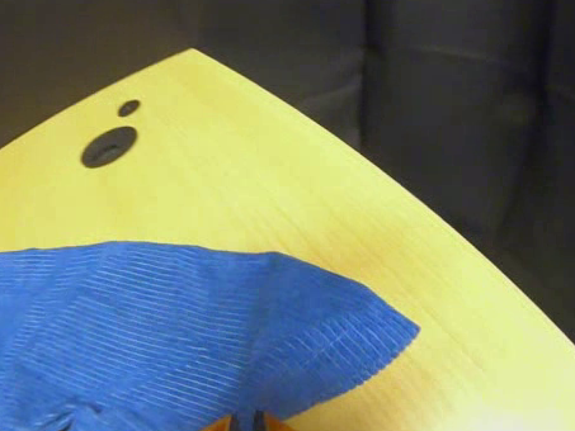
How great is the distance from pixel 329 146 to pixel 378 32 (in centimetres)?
41.1

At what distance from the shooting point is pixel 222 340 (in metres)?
0.18

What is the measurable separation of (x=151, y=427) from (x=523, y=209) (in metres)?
0.63

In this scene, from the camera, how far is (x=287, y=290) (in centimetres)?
18.5

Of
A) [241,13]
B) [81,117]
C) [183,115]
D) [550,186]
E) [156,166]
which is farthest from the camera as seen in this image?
[550,186]

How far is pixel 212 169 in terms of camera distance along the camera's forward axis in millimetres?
264

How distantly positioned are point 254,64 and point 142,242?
38.9cm

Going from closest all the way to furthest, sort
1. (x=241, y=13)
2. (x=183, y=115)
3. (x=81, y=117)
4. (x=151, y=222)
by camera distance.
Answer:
(x=151, y=222)
(x=183, y=115)
(x=81, y=117)
(x=241, y=13)

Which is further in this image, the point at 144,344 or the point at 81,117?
the point at 81,117

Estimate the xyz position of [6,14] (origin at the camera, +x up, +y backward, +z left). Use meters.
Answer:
(0.248, -0.287, 0.268)

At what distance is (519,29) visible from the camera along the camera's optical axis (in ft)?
1.36

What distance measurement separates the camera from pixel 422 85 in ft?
1.85

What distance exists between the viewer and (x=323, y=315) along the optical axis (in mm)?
169

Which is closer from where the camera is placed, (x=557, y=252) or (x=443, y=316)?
(x=443, y=316)

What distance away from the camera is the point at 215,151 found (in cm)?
27.8

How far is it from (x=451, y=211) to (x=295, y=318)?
61.1 centimetres

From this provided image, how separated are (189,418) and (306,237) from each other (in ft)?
0.39

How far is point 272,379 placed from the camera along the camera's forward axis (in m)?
0.16

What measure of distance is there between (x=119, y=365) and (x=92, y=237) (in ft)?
0.35

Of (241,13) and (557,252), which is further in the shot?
(557,252)

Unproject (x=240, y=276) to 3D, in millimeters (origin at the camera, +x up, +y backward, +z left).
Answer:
(-35, -199, 23)

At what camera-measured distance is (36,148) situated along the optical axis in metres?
0.35

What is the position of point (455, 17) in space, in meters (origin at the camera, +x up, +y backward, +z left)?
(0.315, -0.459, -0.235)
